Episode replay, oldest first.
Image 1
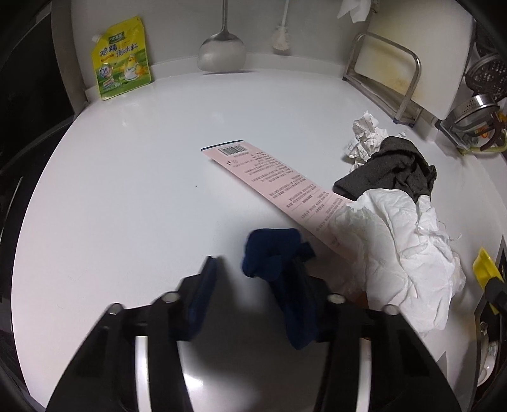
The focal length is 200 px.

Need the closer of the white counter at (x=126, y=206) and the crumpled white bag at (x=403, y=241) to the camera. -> The crumpled white bag
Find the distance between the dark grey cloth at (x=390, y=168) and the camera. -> 5.1 inches
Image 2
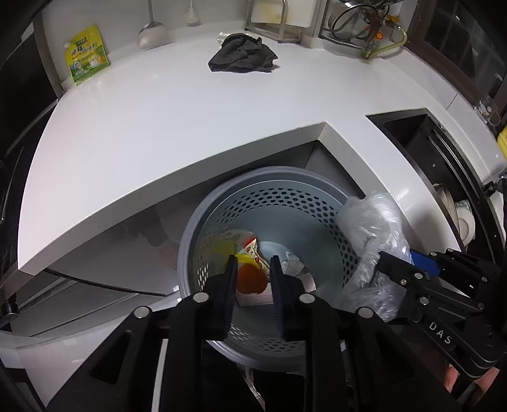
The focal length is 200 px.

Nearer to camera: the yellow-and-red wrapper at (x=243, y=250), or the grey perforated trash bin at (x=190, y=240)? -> The grey perforated trash bin
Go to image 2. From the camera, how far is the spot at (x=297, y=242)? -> 16.5 inches
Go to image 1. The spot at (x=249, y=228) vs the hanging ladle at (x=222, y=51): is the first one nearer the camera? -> Yes
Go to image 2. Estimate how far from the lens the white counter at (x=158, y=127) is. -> 7.9 inches
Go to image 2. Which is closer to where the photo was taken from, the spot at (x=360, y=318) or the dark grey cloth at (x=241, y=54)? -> The spot at (x=360, y=318)
